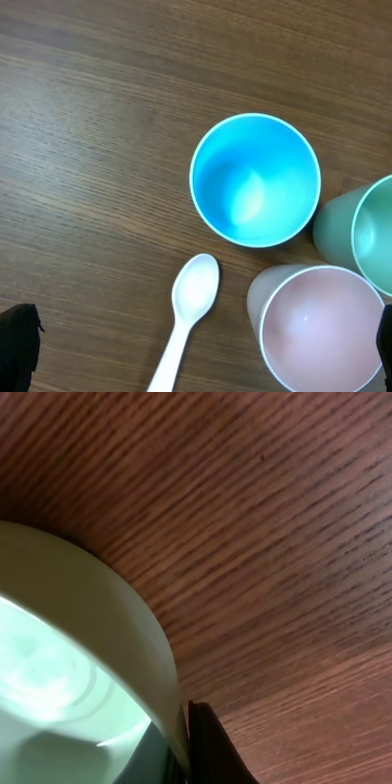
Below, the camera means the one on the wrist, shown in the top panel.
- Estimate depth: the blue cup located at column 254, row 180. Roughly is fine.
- Estimated at 28 cm.
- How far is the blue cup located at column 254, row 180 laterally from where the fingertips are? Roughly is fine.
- Probably 4 cm to the right.
